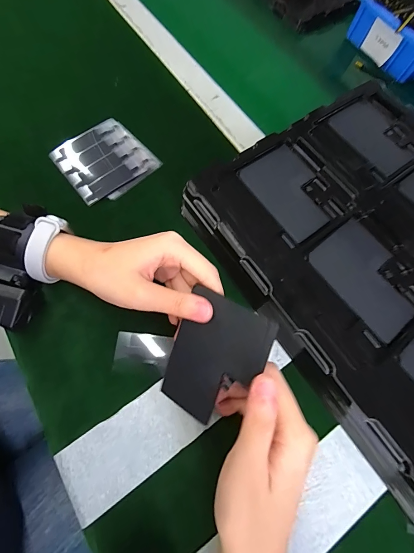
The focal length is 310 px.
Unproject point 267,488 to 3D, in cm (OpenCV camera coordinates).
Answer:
(3.2, 11.2, 20.5)

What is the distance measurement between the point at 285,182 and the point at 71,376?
0.26 meters

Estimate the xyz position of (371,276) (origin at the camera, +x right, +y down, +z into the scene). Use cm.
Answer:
(14.3, -0.7, 28.3)

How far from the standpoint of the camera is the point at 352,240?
0.29 m

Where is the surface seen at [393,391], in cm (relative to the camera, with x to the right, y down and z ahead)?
(13.8, 7.7, 26.2)

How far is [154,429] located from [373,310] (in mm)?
205

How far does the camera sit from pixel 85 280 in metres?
0.23

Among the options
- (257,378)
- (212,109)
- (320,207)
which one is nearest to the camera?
(257,378)

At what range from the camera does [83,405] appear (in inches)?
10.85

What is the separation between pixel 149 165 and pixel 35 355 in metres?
0.22

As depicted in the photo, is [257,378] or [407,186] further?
[407,186]

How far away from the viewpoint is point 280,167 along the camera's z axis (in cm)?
30.0

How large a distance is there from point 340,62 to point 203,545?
0.64 meters

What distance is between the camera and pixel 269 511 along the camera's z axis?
0.688 ft

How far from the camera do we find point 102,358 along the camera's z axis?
285mm

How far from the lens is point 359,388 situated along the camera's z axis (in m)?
0.26

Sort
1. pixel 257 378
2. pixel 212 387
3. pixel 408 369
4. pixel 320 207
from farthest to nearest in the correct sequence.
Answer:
1. pixel 320 207
2. pixel 408 369
3. pixel 212 387
4. pixel 257 378

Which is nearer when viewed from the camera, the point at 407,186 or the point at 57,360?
the point at 57,360

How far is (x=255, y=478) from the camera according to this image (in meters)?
0.20

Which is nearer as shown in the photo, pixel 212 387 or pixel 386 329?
pixel 212 387

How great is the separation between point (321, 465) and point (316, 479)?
0.01 meters

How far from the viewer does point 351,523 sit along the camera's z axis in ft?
0.92

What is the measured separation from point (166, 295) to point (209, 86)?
1.008ft
